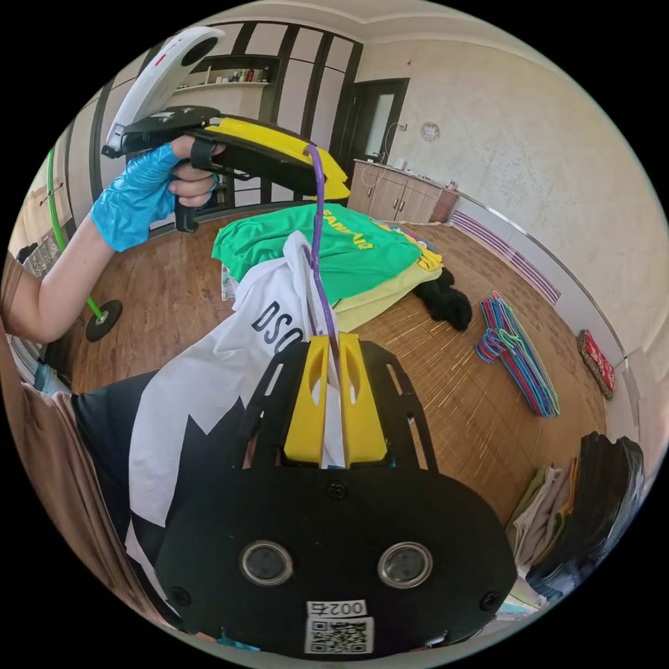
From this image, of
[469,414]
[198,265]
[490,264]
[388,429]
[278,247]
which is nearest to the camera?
[388,429]

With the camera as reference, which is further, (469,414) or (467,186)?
(467,186)

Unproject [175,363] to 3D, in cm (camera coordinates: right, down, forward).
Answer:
(-28.0, 4.6, 26.7)

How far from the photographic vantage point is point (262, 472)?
0.153 feet

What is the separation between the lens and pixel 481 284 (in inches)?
37.58

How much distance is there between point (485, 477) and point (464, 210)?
2592mm

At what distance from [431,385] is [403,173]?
235.8cm

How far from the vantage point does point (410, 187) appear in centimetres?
171.3

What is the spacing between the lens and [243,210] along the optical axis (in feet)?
8.640

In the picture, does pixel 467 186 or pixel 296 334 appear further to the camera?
pixel 467 186

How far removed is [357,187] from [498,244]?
1956 mm

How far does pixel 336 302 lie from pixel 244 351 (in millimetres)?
247

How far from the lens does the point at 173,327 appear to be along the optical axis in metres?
1.117

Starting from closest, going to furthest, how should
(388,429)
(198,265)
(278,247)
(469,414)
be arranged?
(388,429), (469,414), (278,247), (198,265)

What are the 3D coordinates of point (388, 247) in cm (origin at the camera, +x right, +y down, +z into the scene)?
(18.3, -31.9, 64.0)

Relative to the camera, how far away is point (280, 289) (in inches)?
16.38

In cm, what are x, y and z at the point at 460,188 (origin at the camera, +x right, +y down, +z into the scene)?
(146.8, -175.2, 163.0)

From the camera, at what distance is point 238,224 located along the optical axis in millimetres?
665

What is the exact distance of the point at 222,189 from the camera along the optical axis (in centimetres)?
232.3

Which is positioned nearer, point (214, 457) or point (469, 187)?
point (214, 457)

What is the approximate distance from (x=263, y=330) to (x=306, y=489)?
38.1 cm

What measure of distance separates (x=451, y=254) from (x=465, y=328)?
888 millimetres

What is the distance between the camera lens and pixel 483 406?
16.89 inches
